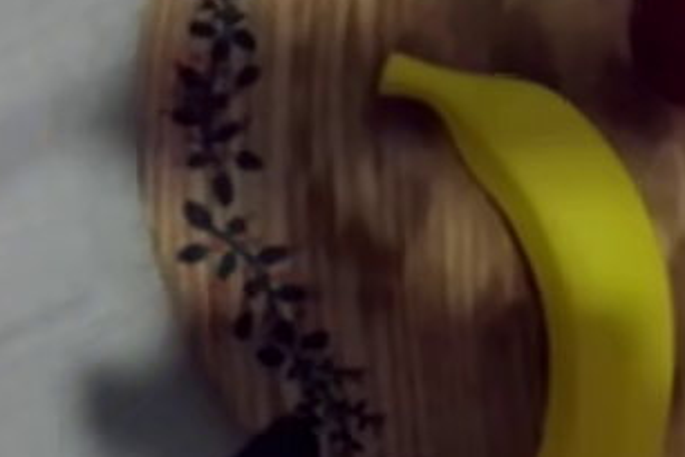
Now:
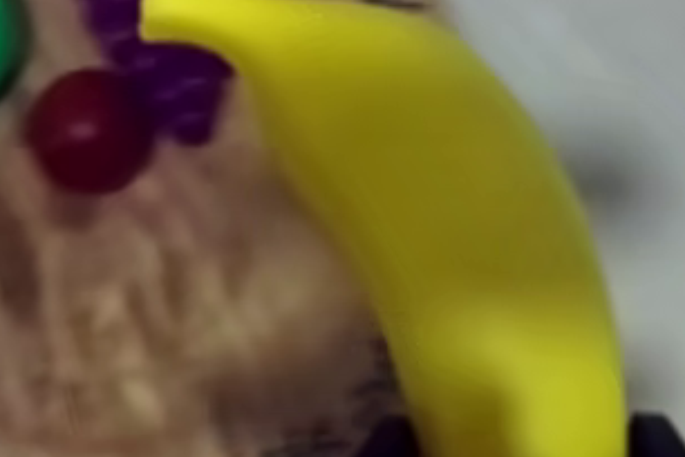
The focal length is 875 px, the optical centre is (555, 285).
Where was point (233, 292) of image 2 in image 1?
out of view
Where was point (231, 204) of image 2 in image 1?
out of view
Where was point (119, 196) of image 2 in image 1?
out of view
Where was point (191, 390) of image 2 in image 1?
out of view
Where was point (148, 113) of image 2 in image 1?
out of view
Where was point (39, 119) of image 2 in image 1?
out of view
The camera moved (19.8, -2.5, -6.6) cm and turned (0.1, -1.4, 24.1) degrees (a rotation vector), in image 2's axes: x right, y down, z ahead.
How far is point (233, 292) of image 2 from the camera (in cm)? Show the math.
Same point in image 1: out of view, so can't triangulate
Depth by eye ≈ 31.6 cm
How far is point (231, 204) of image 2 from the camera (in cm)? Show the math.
Same point in image 1: out of view, so can't triangulate
Depth by eye ≈ 31.9 cm
